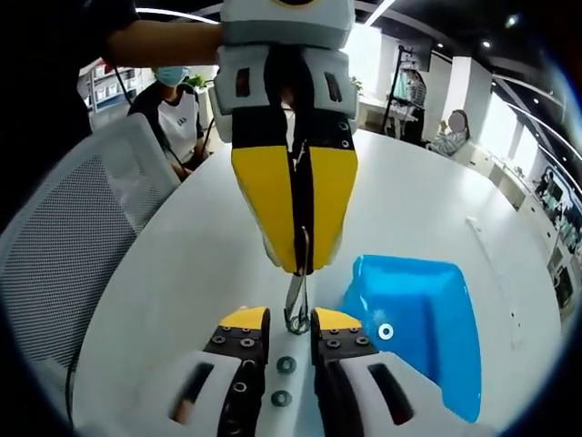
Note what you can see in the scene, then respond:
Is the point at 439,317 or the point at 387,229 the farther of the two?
the point at 387,229

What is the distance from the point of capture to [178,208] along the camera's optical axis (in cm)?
24.5

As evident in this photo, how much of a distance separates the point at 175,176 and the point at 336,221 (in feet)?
1.060

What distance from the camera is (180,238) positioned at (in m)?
0.206

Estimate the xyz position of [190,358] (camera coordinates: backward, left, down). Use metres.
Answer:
(-0.052, 0.039, 0.052)

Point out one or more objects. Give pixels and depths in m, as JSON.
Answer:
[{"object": "blue container", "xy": [427, 329], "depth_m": 0.137}]

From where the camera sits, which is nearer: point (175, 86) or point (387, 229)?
point (387, 229)

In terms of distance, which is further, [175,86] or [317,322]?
[175,86]

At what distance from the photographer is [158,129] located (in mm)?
521

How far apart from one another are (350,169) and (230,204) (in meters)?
0.217

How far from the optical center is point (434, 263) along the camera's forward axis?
0.139 meters

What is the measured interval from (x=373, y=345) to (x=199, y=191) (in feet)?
0.971

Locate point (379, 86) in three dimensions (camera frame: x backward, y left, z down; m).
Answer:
(-2.613, -1.610, -2.514)

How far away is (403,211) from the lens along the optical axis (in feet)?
0.913

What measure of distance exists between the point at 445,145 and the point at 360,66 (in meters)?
2.436

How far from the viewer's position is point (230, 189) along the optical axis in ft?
0.933

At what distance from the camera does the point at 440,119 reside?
2.579 metres

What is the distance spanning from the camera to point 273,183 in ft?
0.214
